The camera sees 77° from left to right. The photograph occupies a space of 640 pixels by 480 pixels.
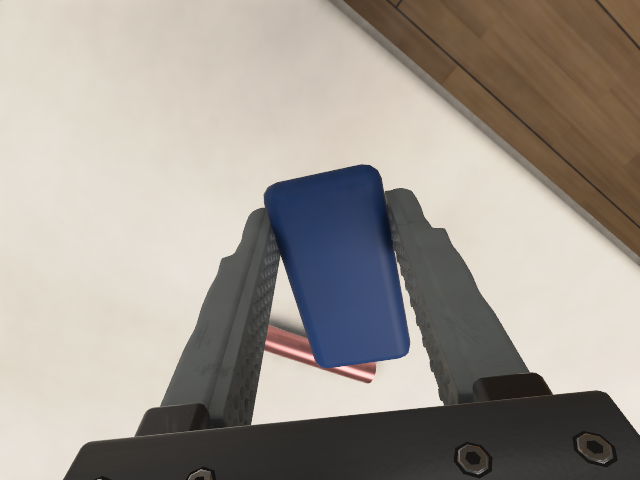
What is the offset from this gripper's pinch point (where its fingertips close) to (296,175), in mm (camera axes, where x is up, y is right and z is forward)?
(45, -25, 176)

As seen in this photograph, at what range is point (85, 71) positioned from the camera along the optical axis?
0.304m

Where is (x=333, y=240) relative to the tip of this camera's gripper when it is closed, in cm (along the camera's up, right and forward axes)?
(-1.0, 0.0, -1.9)

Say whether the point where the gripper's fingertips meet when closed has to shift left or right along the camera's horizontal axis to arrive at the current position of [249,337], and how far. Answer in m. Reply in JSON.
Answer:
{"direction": "left", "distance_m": 0.023}

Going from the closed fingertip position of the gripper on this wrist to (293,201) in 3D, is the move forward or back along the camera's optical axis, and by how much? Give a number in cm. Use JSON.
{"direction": "back", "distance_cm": 2.6}

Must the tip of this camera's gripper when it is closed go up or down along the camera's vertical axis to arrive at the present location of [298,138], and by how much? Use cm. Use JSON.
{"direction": "up", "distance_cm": 7.3}

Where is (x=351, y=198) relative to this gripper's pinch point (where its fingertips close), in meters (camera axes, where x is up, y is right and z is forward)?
(0.005, 0.006, -0.027)

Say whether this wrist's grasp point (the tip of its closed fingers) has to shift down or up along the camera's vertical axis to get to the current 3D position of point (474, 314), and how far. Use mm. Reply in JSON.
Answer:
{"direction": "down", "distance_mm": 26}

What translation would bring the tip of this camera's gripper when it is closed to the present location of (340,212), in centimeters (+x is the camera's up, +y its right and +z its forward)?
(0.0, 0.2, -2.5)

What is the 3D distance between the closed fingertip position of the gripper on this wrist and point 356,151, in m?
0.179

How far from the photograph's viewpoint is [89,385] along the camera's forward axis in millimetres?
470

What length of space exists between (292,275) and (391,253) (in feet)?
0.128

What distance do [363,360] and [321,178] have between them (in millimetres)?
84

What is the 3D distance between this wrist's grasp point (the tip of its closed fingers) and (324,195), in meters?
0.028

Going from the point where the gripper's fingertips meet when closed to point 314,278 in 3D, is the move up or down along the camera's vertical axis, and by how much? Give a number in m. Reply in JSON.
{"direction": "down", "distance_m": 0.025}

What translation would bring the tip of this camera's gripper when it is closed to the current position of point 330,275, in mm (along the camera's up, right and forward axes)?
(-23, -1, -12)

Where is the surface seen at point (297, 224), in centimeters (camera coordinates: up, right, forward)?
(0.6, -0.8, 14.6)

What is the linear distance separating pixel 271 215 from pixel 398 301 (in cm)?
6.2

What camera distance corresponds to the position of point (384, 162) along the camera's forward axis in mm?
338

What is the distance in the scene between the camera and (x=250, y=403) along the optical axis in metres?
0.094
